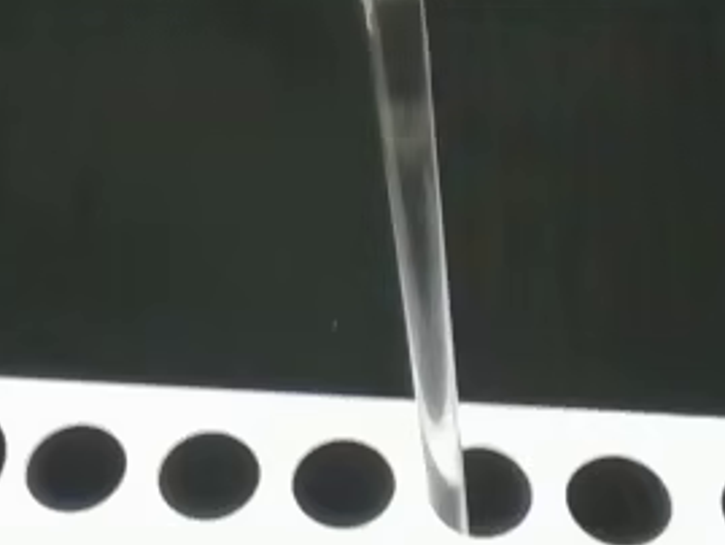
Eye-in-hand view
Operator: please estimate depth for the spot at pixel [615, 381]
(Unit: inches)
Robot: 18.2 in
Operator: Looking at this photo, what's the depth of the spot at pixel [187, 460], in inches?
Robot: 14.0 in
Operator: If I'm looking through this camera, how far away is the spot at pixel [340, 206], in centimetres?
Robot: 49.5 cm
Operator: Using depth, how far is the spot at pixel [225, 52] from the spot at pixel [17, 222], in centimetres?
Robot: 9.1 cm
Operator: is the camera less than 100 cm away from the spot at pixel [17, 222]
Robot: yes
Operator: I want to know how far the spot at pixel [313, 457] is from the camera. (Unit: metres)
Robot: 0.357 m
